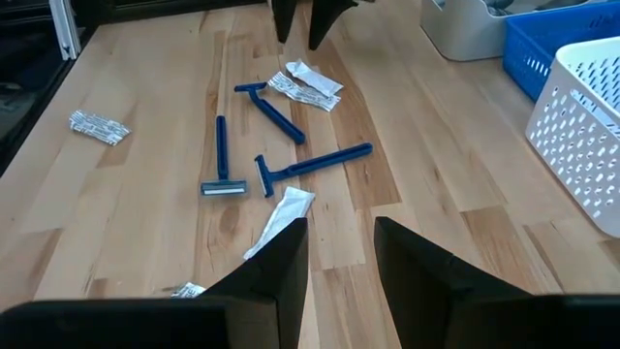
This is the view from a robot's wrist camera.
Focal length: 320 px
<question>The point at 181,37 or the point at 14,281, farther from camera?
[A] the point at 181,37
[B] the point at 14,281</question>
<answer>[A]</answer>
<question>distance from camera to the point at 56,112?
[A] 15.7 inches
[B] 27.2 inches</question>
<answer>[A]</answer>
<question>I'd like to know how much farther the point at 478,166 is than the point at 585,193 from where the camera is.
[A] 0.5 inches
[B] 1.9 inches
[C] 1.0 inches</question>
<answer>[B]</answer>
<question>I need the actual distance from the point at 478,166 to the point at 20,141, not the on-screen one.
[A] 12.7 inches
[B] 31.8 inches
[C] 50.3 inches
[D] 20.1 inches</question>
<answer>[D]</answer>
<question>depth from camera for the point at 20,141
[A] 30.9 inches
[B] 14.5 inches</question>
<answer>[B]</answer>
